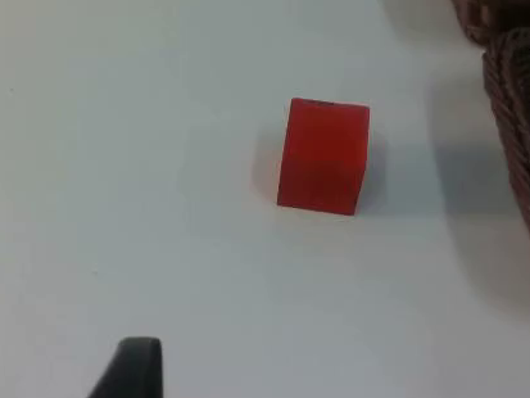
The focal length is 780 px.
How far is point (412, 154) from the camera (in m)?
0.522
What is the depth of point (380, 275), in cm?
46.2
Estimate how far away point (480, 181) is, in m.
0.505
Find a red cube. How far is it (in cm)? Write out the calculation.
Pixel: (322, 155)
Edge pixels: (317, 211), (332, 102)
Size in pixels = √((332 − 317)² + (211 − 102)²) = 110 px
Actual size ≈ 6.8 cm
Depth = focal length × actual size / size in pixels = 780 × 6.8 / 110 = 48.2 cm
